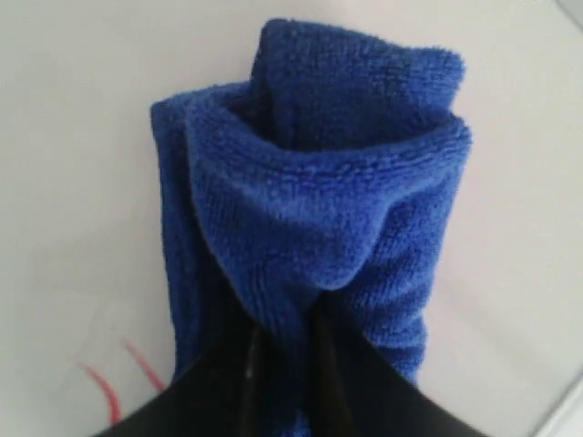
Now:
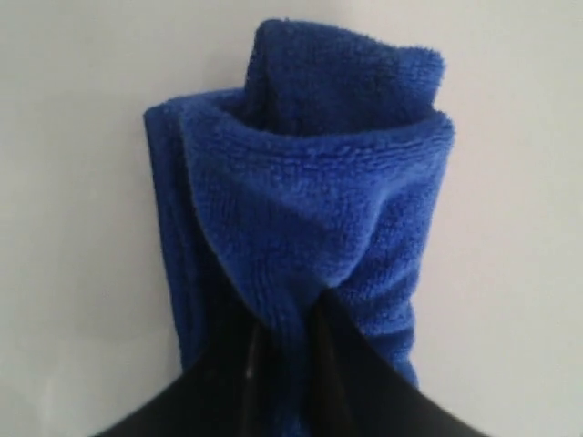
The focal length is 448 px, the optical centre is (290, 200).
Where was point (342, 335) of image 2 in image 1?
on the gripper
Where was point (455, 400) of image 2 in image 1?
hidden
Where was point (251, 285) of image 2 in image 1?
moved
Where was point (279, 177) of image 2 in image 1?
moved
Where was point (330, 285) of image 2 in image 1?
moved
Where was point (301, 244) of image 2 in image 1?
moved
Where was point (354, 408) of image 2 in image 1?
on the gripper
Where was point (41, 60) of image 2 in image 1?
out of view
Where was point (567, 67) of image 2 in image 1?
out of view
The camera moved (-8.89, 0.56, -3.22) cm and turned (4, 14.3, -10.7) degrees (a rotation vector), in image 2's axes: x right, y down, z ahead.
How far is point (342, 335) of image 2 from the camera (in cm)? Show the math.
Match in image 1: it moves with the camera, so can't triangulate
Depth by eye ~ 8.2 cm
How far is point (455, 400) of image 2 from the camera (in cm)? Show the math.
Match in image 1: hidden, so can't triangulate
Depth by eye ~ 17.2 cm
